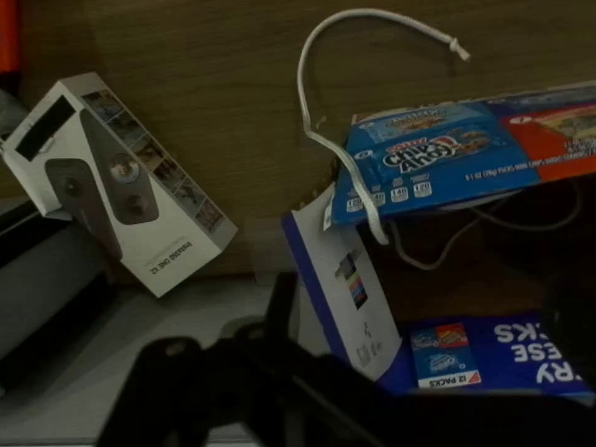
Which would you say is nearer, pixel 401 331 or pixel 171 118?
pixel 401 331

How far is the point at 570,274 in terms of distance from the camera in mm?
437

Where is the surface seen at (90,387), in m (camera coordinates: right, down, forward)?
(-0.211, 0.169, 0.486)

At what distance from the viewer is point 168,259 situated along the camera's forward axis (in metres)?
0.526

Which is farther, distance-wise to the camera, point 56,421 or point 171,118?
point 171,118

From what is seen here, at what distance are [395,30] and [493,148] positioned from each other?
209 mm

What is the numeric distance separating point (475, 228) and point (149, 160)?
36.4 cm

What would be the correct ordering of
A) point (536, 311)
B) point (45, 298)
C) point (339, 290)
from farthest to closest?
point (45, 298) > point (536, 311) > point (339, 290)

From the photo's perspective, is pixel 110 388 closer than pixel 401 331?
No

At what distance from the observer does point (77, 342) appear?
0.569 meters

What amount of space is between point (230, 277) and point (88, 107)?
0.262m

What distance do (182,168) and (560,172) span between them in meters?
0.409

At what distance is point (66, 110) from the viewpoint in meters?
0.472

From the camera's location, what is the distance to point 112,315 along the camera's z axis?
0.610m

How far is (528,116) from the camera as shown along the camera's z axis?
320 millimetres

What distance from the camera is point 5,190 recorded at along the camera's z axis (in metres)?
0.605

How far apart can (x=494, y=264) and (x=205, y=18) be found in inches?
15.59

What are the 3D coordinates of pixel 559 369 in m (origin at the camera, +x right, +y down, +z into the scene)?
(0.187, 0.105, 0.310)

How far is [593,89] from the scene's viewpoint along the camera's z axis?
1.226 ft

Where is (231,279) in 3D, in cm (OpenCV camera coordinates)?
(-8.9, 7.6, 62.1)

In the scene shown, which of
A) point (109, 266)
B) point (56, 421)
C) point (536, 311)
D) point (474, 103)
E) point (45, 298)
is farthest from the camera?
point (109, 266)

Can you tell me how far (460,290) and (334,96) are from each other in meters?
0.238

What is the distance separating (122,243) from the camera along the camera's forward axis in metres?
0.528
